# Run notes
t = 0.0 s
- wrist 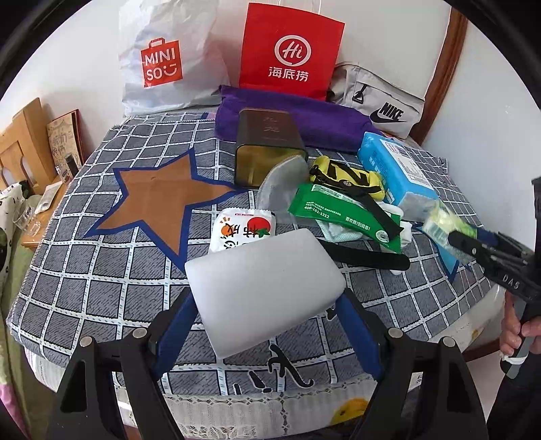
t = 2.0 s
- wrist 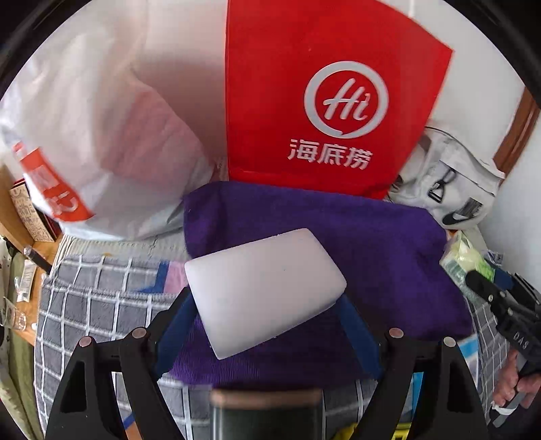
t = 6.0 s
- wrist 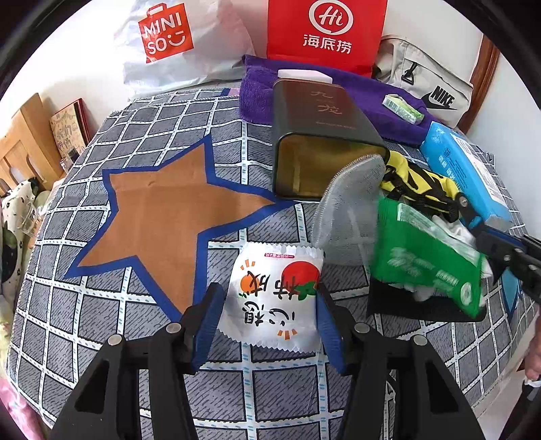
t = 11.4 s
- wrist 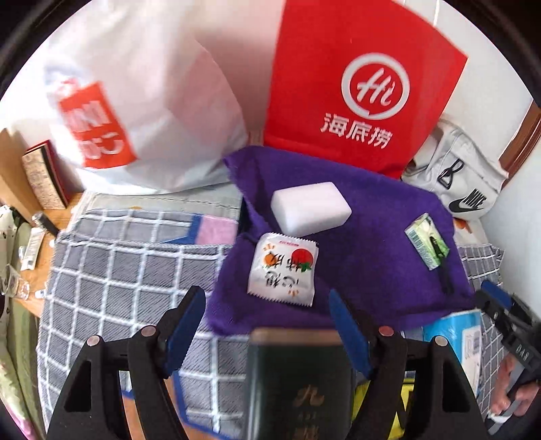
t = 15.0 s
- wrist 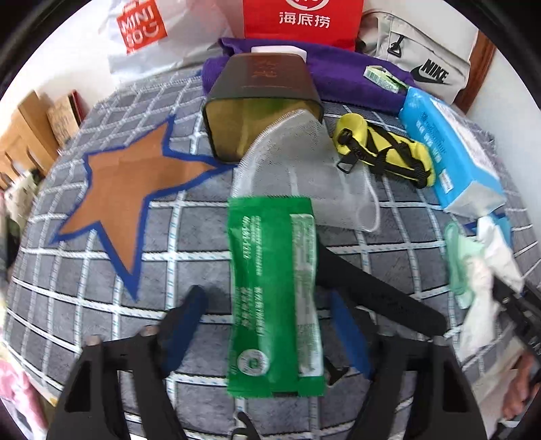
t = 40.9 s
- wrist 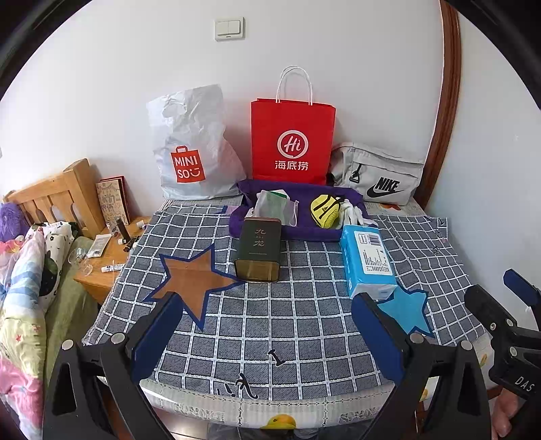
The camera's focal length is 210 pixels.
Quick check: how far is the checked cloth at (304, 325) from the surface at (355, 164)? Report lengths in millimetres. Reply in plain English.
The checked cloth at (304, 325) and the surface at (355, 164) are 492 mm apart.
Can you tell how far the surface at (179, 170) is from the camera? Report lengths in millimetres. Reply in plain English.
The distance from the camera to the surface at (179, 170) comes out to 496 mm.
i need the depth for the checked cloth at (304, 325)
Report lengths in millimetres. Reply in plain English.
The checked cloth at (304, 325) lies at roughly 323 mm from the camera.
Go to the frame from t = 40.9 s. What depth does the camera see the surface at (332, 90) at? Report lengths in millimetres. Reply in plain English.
The depth of the surface at (332, 90) is 518 mm.
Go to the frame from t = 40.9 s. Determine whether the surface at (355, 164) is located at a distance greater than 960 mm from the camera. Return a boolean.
false
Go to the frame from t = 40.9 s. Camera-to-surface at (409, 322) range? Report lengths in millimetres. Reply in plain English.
The range from the camera to the surface at (409, 322) is 307 mm.
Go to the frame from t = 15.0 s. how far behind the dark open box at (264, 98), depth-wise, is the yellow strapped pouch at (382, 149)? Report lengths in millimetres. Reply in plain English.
The extra depth of the yellow strapped pouch at (382, 149) over the dark open box at (264, 98) is 34 mm.
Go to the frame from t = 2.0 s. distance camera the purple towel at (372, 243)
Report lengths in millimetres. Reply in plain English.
The depth of the purple towel at (372, 243) is 252 mm.
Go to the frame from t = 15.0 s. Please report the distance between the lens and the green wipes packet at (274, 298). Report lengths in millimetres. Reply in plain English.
The scene depth at the green wipes packet at (274, 298) is 87 mm.
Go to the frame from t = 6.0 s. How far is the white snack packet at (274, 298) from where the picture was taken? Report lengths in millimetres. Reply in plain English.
The white snack packet at (274, 298) sits 108 mm from the camera.
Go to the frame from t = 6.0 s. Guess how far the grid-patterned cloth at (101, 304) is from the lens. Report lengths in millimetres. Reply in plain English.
The image puts the grid-patterned cloth at (101, 304) at a depth of 107 mm.
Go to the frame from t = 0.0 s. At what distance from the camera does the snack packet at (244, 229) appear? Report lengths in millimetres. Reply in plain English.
The depth of the snack packet at (244, 229) is 194 mm.
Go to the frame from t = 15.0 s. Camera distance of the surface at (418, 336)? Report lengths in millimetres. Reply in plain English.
By my estimate, the surface at (418, 336) is 107 mm from the camera.
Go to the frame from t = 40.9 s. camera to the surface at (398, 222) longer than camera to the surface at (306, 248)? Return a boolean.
true
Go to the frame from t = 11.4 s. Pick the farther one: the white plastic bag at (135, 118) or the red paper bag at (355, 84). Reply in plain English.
Of the white plastic bag at (135, 118) and the red paper bag at (355, 84), the more remote from the camera is the red paper bag.
